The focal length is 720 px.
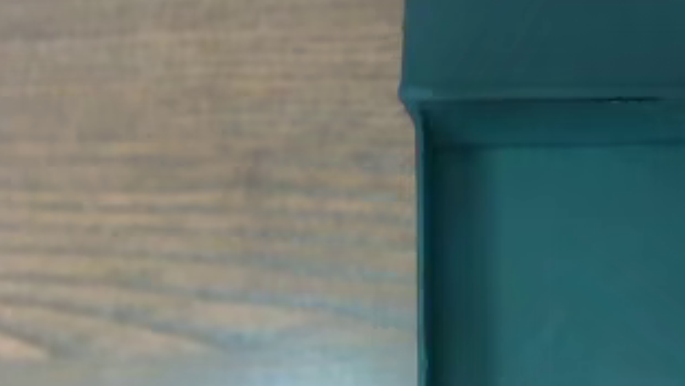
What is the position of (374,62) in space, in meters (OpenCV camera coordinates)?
(0.015, -0.056, 0.311)

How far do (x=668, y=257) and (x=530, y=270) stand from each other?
5.7 cm

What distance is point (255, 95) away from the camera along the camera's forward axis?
1.052ft

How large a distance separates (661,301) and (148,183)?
22.6 cm

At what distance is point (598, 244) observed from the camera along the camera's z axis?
285 mm

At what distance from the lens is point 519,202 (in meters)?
0.293

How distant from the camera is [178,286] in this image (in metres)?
0.320

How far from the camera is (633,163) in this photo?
28.5 cm

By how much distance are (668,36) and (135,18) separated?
22.9 cm

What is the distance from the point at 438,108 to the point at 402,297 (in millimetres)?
101

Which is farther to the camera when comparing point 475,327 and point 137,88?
point 137,88

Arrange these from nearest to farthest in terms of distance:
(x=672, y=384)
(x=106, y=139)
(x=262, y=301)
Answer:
(x=672, y=384) < (x=262, y=301) < (x=106, y=139)

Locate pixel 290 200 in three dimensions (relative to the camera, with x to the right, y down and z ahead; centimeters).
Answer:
(-2.1, 0.4, 31.3)

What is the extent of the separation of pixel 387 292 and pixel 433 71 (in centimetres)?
11.1

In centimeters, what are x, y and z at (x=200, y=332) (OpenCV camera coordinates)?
(-6.0, 6.0, 31.6)

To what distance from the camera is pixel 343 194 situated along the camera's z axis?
309mm

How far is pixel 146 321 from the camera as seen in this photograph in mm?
322

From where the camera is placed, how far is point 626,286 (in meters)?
0.281

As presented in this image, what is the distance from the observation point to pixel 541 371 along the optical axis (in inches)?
11.25

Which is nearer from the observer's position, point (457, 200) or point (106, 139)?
point (457, 200)

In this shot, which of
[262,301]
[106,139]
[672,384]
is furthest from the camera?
[106,139]

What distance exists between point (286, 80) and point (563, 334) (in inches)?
6.33

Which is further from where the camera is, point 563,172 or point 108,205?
point 108,205
